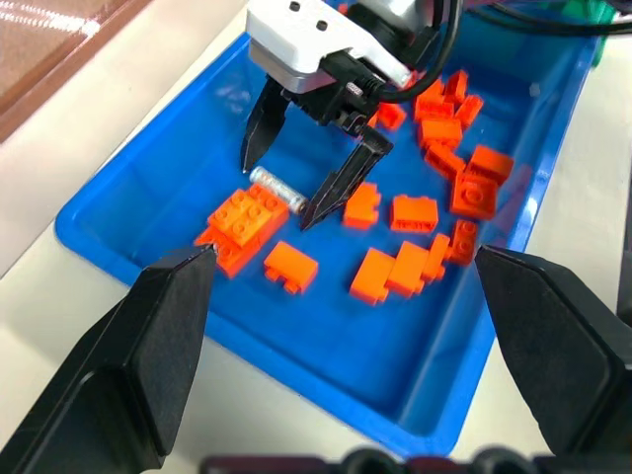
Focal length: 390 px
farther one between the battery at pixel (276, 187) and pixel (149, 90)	Pixel (149, 90)
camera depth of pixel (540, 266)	7.8 cm
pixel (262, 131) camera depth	27.2 cm
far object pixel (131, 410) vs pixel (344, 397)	Pixel (344, 397)
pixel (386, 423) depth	16.4 cm
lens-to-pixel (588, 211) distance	28.3 cm
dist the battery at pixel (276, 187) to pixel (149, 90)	15.4 cm
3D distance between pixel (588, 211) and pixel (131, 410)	32.4 cm
